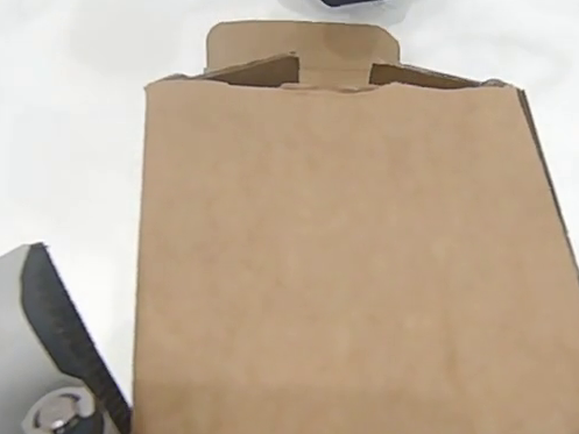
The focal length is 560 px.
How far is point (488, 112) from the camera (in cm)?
12.1
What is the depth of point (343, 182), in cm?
10.6
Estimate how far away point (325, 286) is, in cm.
9.5
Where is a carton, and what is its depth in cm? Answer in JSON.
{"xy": [341, 197], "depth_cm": 10.4}
